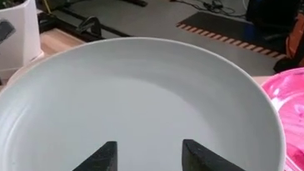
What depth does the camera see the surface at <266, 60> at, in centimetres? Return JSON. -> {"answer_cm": 240.1}
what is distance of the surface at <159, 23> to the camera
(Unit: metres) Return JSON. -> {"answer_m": 3.053}
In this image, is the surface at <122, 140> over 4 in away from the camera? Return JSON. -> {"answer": true}
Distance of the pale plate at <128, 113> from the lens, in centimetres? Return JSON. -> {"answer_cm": 20.8}
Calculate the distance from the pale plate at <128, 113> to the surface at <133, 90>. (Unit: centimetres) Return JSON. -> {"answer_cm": 2.5}
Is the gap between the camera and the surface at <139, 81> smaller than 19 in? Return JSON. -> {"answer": true}
